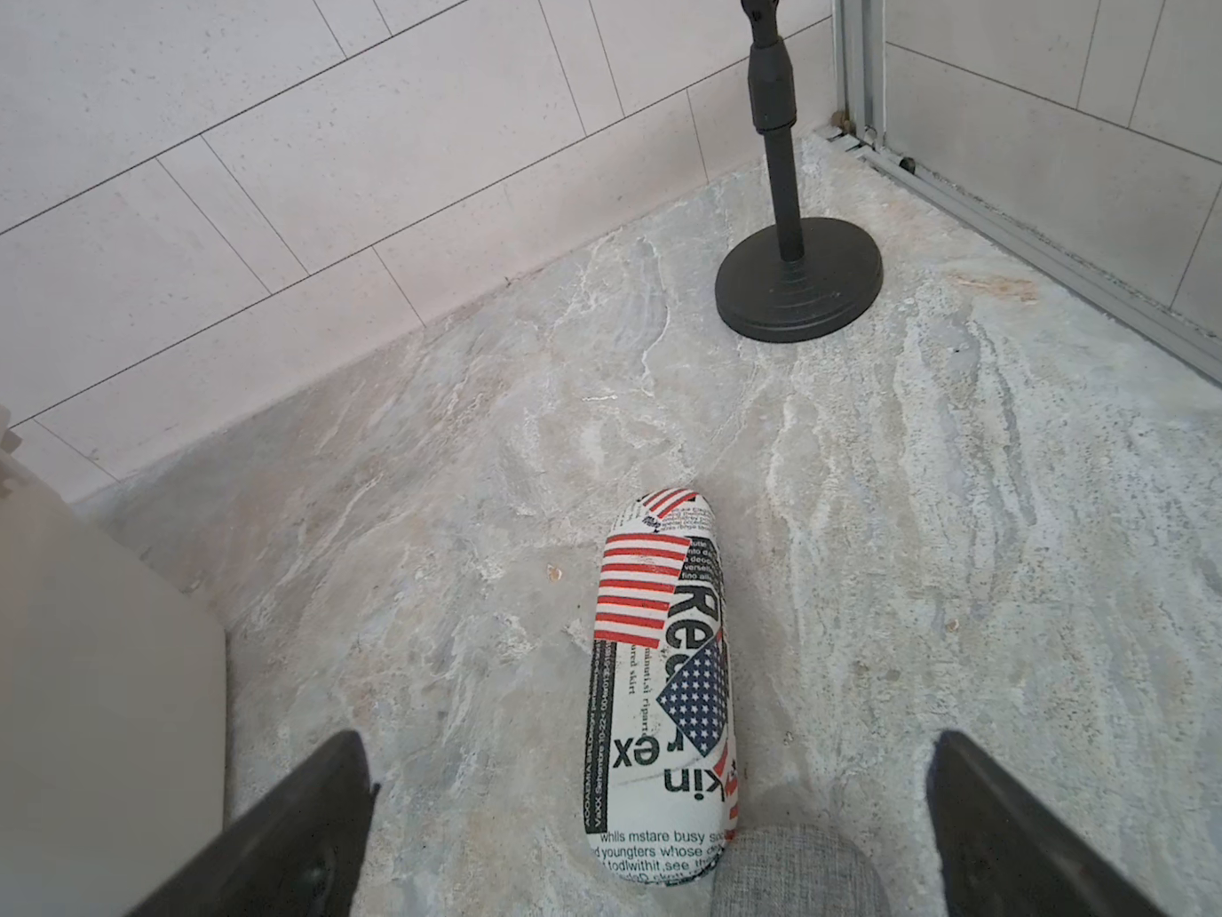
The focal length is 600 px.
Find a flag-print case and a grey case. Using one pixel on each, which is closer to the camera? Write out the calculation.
Flag-print case: pixel (664, 680), depth ≈ 24.5 cm
Grey case: pixel (793, 875), depth ≈ 20.2 cm
Comparison: 20.2 < 24.5
Closer to the camera: grey case
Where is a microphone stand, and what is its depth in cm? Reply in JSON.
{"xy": [796, 285], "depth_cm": 40.1}
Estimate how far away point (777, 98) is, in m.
0.332
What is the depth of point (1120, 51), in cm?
33.9
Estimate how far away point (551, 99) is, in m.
0.507
